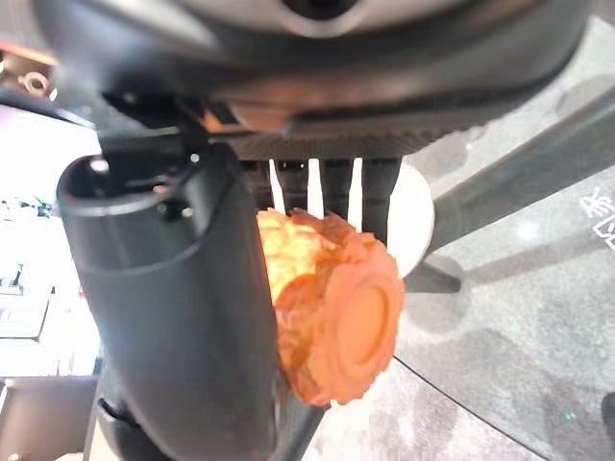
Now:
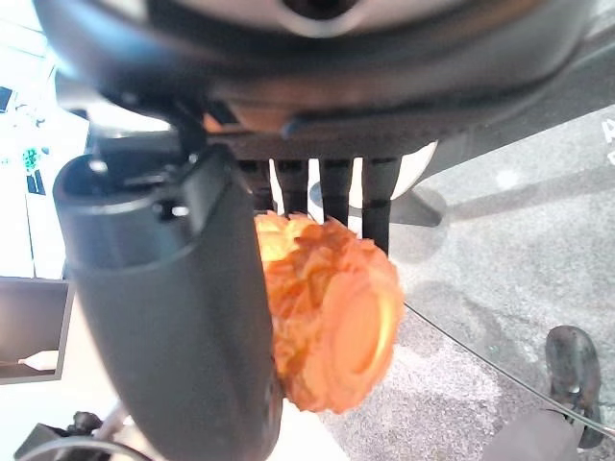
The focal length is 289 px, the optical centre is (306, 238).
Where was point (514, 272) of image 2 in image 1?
[549, 335]
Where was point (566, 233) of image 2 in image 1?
[592, 290]
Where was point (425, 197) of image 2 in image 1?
[440, 265]
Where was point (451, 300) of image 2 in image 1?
[489, 371]
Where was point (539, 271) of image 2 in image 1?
[574, 332]
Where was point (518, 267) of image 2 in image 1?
[552, 330]
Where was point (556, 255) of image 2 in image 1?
[588, 314]
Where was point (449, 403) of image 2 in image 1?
out of view
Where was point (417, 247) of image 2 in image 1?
[442, 315]
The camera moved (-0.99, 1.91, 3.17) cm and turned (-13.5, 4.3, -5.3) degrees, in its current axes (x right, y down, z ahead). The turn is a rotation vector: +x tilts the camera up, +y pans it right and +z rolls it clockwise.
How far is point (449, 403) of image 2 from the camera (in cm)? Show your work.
Same point in image 1: out of view, so can't triangulate
Depth ≈ 60.2 cm
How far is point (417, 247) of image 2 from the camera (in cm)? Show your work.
Same point in image 1: (442, 315)
Lens distortion: small
Without the rotation = (442, 315) rotated by (13.5, -4.3, 5.3) degrees = (408, 254)
Disparity in x = 408 - 417 = -9 px, too small to triangulate
Depth ≈ 70.8 cm
